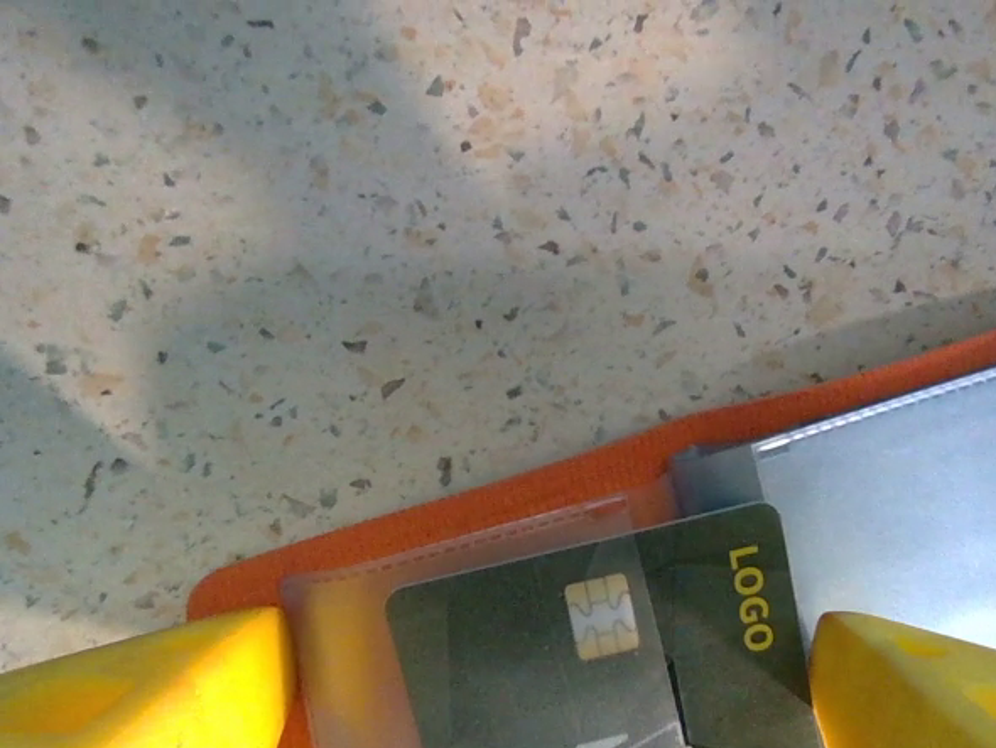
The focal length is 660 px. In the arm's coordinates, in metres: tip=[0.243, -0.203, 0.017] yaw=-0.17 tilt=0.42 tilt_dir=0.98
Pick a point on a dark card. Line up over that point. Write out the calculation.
Dark card: at (591, 674)
Spot straight below the gripper: (549, 645)
Gap right in the image: about 0.004 m
Gap up in the image: about -0.001 m
Image right, in the arm's axes = (cos(yaw), sin(yaw)) = (cos(-0.17), sin(-0.17)) = (0.986, -0.169)
Image up, in the arm's axes = (-sin(yaw), cos(yaw)) = (0.169, 0.986)
Move = gap right * image right + gap up * image up = 0.004 * (0.986, -0.169) + (-0.001) * (0.169, 0.986) = (0.004, -0.002) m
Goal = tip + move = (0.243, -0.203) + (0.004, -0.002) = (0.247, -0.205) m
Distance to move = sqrt(0.004^2 + (-0.002)^2) = 0.004 m
Lined up before moving (within 0.02 m)? 0.004 < 0.02, so yes
